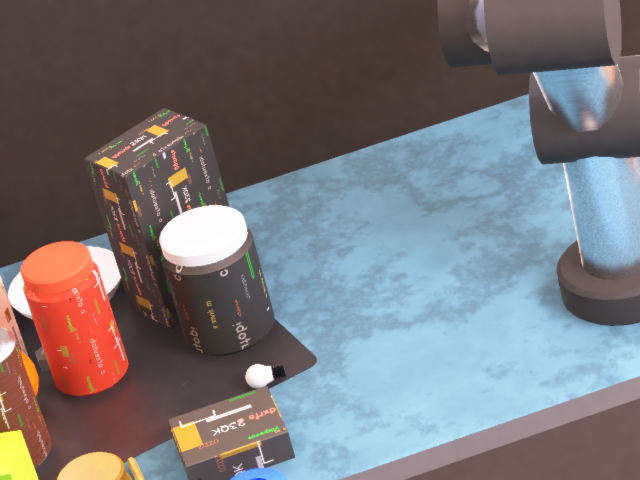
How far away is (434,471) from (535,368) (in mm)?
662

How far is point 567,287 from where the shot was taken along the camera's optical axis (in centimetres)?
210.7

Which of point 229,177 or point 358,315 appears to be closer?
point 358,315

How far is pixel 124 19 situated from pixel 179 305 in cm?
46.6

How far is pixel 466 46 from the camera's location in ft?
7.397

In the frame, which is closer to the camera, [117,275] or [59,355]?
[59,355]

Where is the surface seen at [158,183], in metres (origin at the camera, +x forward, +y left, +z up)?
(2.177, 0.145, 0.051)

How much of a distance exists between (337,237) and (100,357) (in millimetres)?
282

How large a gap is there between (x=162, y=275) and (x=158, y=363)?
0.081 m

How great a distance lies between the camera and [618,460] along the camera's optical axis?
1.456 m

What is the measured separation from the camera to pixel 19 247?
262.8 centimetres

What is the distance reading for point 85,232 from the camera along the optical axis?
2640 millimetres

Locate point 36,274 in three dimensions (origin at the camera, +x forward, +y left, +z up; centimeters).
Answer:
(212.2, 24.8, -3.0)

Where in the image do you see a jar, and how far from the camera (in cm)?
(216, 280), 213.6 cm

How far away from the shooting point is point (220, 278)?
2.136 meters

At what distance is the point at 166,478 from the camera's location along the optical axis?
2.057 m

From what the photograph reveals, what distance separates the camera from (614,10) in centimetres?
188.4

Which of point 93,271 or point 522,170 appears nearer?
point 93,271
